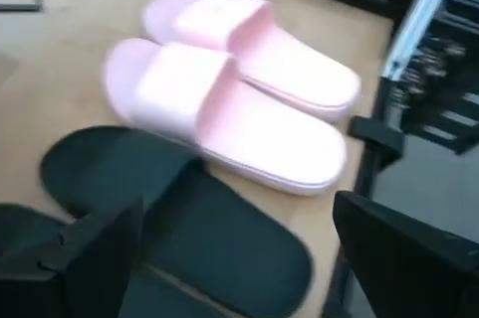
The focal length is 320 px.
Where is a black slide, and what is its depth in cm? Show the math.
Position in the image: (213, 241)
Edges: (63, 138), (304, 295)
Apparent size = √((304 - 63)² + (295 - 138)²) = 288 px
Real size ≈ 23.3 cm
Depth = focal length · real size / apparent size = 320 · 23.3 / 288 = 25.9 cm
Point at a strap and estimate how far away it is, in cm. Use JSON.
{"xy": [135, 172], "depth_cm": 24.0}
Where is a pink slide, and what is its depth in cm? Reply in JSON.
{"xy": [222, 21], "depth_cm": 32.3}
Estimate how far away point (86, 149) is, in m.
0.276
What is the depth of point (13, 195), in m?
0.286
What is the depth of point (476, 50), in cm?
42.2
